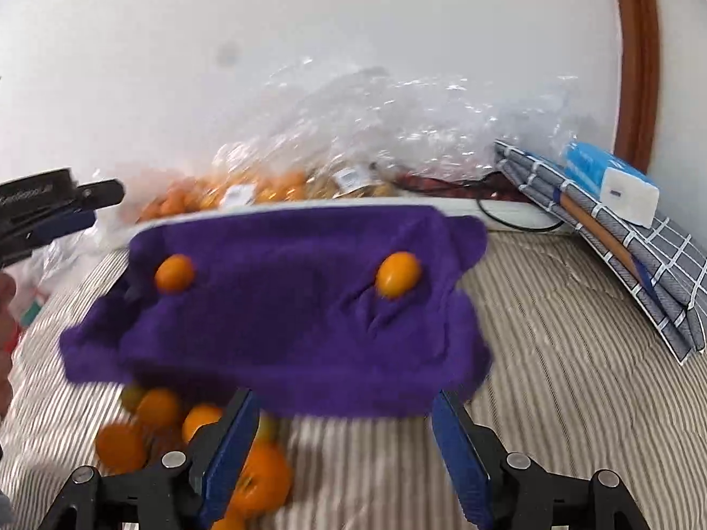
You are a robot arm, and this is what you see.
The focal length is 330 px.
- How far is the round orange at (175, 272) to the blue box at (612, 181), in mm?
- 486 millimetres.
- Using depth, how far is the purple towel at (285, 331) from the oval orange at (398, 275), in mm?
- 100 millimetres.
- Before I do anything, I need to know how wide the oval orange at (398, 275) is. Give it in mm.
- 43 millimetres.
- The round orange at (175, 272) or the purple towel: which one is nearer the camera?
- The purple towel.
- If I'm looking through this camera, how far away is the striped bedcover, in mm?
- 200 millimetres.
